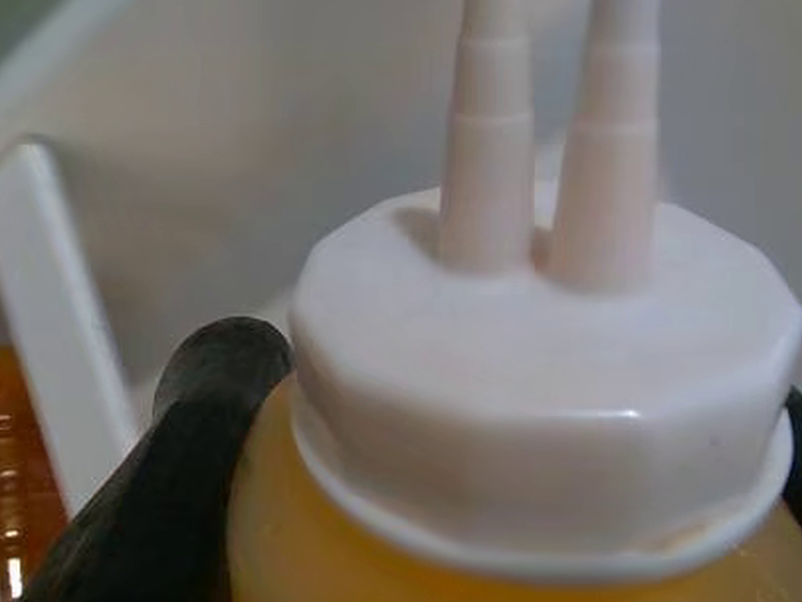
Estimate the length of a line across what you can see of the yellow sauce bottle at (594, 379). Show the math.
True size ≈ 3.6 cm
Opposite edges: (298, 379), (787, 379)
Size in pixels = 787 − 298 = 489 px
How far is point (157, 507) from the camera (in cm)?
6.0
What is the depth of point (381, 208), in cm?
7.0
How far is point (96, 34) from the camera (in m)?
0.157
